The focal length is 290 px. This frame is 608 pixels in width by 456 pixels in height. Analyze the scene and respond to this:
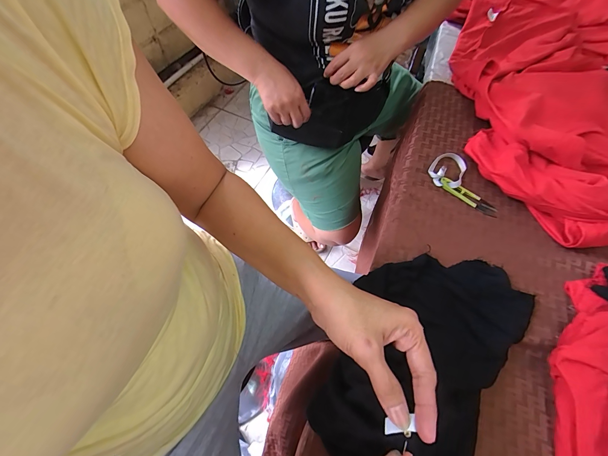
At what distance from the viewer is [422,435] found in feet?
0.73

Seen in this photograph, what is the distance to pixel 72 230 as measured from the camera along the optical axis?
19.6 cm

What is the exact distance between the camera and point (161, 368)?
0.30 meters

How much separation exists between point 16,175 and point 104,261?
2.94 inches

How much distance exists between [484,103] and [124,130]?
610 mm

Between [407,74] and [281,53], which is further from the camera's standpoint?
[407,74]

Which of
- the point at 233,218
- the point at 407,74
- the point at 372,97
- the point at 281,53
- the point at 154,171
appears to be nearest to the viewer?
the point at 154,171

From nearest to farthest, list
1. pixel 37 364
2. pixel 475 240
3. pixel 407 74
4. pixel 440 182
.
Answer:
pixel 37 364 → pixel 475 240 → pixel 440 182 → pixel 407 74

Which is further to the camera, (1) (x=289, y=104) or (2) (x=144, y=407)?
(1) (x=289, y=104)

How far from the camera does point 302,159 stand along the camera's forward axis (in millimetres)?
698

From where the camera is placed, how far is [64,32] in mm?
181

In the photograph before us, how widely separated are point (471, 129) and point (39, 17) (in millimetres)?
619

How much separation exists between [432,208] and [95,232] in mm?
446

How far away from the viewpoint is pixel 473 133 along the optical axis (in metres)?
0.55

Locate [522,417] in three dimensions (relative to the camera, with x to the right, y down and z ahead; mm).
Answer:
(264, 229, 355)

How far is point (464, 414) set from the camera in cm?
33.8

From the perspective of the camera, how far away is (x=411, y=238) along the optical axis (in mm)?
447

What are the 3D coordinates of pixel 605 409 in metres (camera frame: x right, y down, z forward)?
(0.328, 0.198, 0.320)

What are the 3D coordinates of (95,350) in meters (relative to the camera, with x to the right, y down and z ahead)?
(-0.153, 0.089, 0.215)

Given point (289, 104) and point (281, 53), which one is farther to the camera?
point (281, 53)

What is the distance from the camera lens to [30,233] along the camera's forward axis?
6.93 inches

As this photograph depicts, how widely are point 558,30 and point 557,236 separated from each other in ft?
1.86

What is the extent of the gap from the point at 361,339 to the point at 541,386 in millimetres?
310
